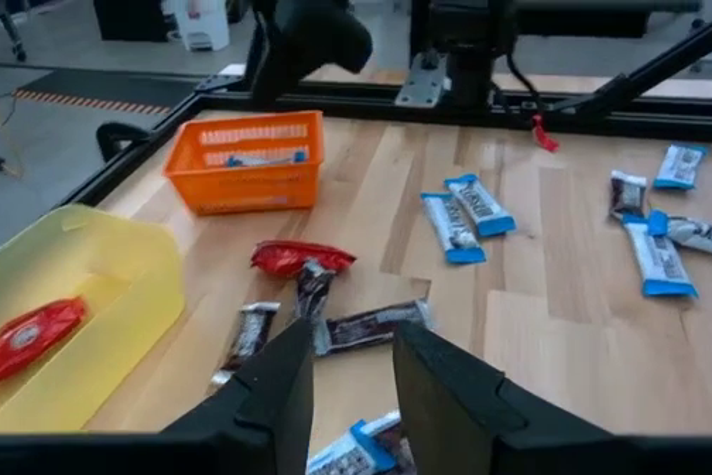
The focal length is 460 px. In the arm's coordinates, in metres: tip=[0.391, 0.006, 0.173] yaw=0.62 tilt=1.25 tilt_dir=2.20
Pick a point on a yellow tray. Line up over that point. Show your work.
Yellow tray: pixel (101, 256)
Going straight down, the gripper lands: below the picture
Gap right in the picture ≈ -0.200 m
Gap up in the picture ≈ 0.235 m
Picture right, in the arm's axes = (cos(yaw), sin(yaw)) = (cos(0.62), sin(0.62)) = (0.814, 0.581)
Picture up, in the arm's axes = (-sin(yaw), cos(yaw)) = (-0.581, 0.814)
Move = gap right · picture right + gap up · picture up = -0.200 · (0.814, 0.581) + 0.235 · (-0.581, 0.814) = (-0.299, 0.075) m
Goal = tip + move = (0.391, 0.006) + (-0.299, 0.075) = (0.092, 0.081) m
Length of the move = √((-0.299)² + 0.075²) = 0.308 m
Lined up already (within 0.02 m)? 0.308 ≥ 0.02, so no
